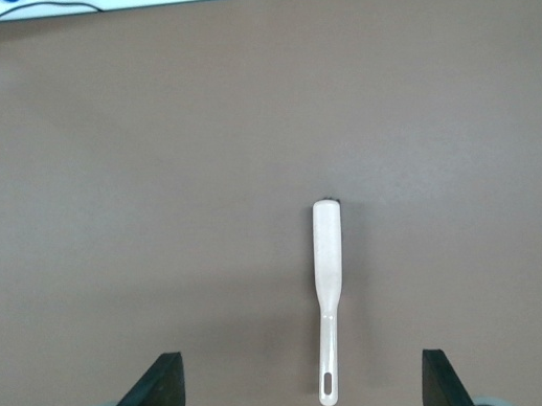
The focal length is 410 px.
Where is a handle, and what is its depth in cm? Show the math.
Location: (329, 393)
Endpoints: (328, 314), (328, 405)
Span in pixels = 405 - 314 = 91 px
Real span: about 12.3 cm
Depth = focal length * real span / span in pixels = 410 * 12.3 / 91 = 55.4 cm
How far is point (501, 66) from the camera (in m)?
0.604
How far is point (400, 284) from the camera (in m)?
0.613
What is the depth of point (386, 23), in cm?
61.3
